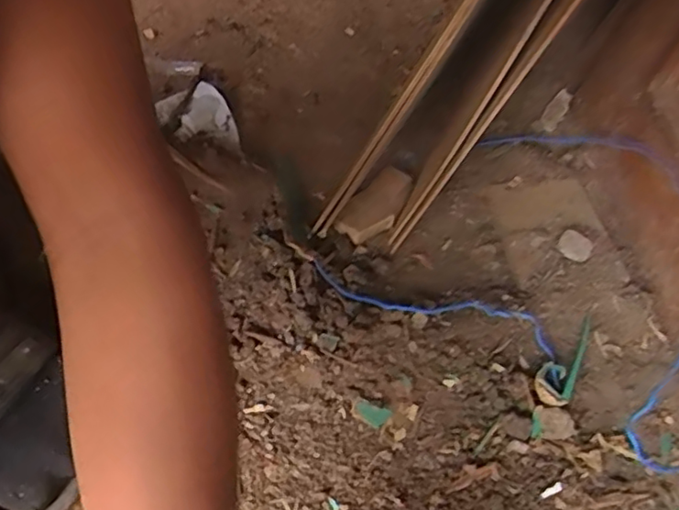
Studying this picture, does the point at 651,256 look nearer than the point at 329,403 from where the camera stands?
No

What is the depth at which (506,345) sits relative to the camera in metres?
0.44

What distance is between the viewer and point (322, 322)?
1.465 feet

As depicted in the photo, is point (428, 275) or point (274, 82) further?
point (274, 82)

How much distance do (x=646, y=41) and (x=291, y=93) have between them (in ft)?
1.12

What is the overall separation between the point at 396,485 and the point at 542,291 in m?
0.18

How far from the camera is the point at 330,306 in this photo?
454 mm

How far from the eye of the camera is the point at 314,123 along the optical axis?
1.999 ft

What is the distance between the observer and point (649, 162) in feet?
1.58

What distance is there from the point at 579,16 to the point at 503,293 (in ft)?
1.31

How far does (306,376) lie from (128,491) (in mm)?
224

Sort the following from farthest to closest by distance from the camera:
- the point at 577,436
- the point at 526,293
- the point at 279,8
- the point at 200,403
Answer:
the point at 279,8 > the point at 526,293 > the point at 577,436 > the point at 200,403

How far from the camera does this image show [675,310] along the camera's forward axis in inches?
18.07

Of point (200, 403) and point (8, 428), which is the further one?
point (8, 428)

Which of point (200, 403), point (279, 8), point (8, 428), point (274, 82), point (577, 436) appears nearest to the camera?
point (200, 403)

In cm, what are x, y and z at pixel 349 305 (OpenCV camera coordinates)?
(0.7, 3.7, 45.0)

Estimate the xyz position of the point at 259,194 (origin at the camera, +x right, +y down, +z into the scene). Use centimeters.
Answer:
(-7.0, -5.3, 53.7)

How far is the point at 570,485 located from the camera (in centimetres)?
40.0

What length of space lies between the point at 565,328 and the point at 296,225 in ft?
0.73

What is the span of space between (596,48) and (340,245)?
42.9 cm

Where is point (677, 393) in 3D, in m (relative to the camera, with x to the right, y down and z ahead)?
(0.237, 0.097, 0.439)

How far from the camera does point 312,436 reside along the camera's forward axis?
0.41m

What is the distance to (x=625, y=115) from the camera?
530 mm
